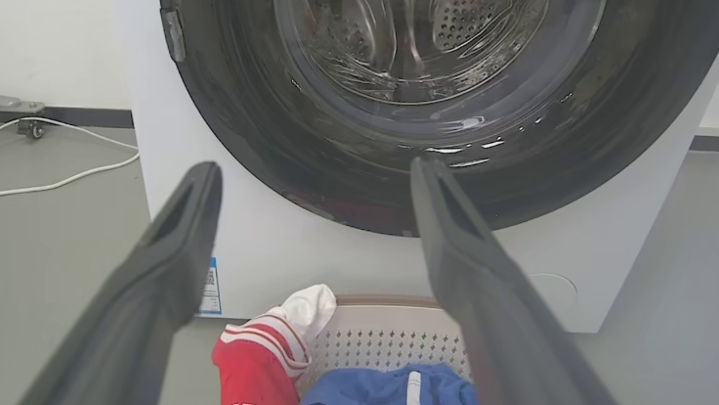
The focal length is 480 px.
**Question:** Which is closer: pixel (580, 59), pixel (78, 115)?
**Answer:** pixel (580, 59)

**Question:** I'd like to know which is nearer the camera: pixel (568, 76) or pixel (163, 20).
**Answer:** pixel (163, 20)

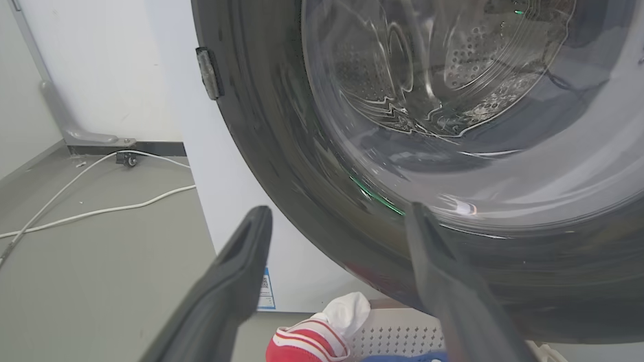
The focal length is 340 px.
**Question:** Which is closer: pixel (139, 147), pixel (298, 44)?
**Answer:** pixel (298, 44)

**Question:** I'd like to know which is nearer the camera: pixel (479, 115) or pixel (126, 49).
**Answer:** pixel (479, 115)

